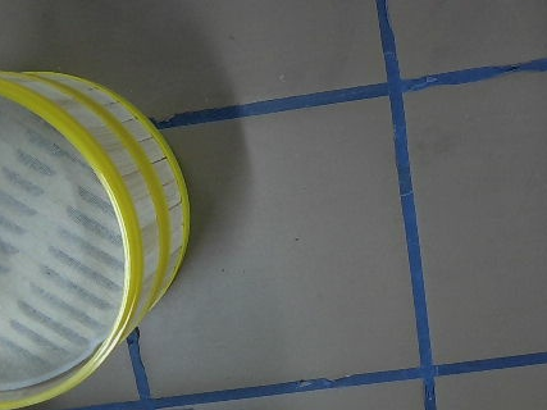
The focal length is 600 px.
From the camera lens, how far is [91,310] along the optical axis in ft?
1.404

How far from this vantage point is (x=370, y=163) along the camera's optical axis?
0.466 meters

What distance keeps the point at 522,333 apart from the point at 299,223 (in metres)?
0.207

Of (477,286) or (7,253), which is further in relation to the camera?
(477,286)

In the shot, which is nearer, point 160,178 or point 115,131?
point 115,131

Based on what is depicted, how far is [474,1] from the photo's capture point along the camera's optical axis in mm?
429

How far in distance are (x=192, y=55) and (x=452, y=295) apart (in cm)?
28.2

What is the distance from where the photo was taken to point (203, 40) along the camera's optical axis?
465mm

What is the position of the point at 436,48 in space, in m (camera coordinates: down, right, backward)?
(-0.118, 0.122, -0.440)

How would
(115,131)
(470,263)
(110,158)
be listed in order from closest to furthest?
(110,158) < (115,131) < (470,263)

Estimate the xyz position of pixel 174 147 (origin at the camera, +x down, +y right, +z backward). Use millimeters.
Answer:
(-45, -78, -484)

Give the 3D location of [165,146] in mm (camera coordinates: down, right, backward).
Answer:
(-46, -84, -477)

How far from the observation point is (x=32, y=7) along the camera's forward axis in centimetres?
47.7

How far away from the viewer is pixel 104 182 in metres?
0.365

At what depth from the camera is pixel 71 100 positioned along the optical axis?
40.2 centimetres

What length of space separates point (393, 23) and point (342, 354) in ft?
0.891

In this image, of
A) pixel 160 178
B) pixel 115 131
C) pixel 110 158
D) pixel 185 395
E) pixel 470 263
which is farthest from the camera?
pixel 185 395

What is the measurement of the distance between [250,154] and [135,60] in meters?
0.114

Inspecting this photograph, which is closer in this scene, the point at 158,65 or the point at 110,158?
the point at 110,158

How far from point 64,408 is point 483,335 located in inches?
14.57

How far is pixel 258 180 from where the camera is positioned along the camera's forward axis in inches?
18.93

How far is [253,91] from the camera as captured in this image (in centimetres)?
46.7

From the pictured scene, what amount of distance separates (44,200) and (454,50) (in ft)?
1.019
